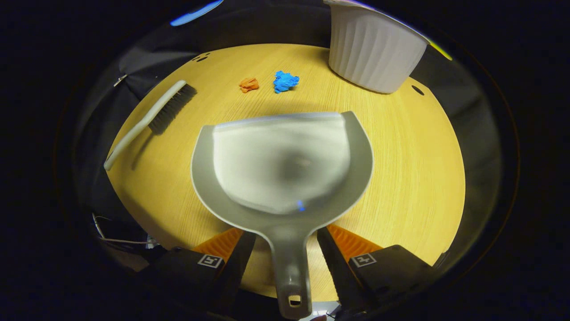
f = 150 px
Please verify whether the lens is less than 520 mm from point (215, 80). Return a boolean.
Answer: True
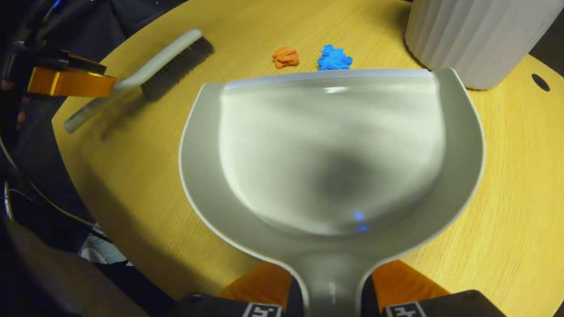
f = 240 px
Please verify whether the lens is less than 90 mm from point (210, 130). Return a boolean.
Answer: False
